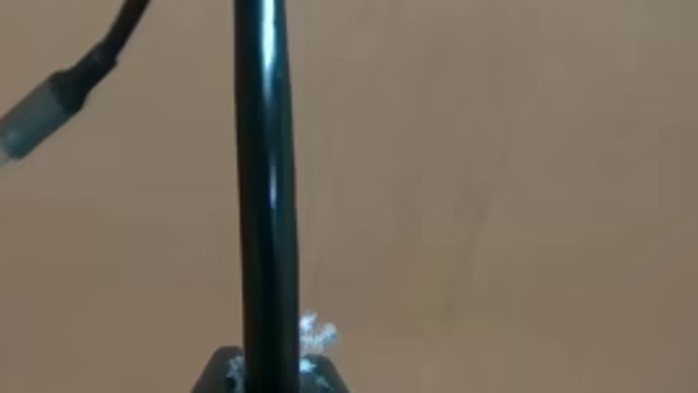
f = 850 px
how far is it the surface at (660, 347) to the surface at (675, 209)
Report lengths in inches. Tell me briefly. Close to 6.5 in.
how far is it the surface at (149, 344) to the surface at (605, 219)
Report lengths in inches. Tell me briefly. Close to 16.3 in.
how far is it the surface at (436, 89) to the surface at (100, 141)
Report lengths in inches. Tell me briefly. Close to 10.3 in.
